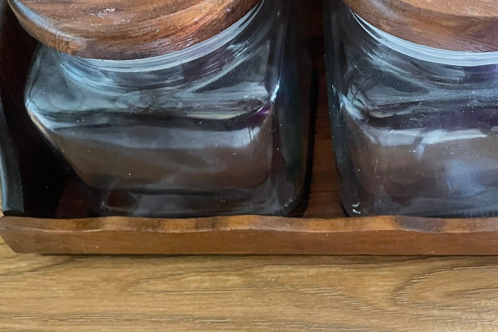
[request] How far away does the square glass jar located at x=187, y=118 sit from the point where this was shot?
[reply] about 36.5 cm
